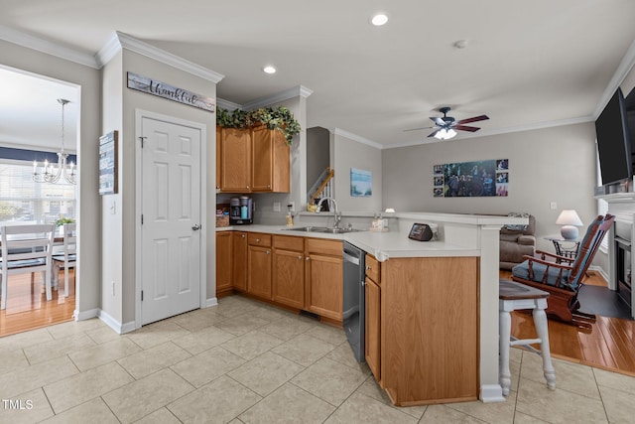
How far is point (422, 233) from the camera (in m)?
2.26
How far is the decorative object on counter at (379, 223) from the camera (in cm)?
298.4
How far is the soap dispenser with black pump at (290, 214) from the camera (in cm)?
398.0
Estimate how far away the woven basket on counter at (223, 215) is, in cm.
402.3
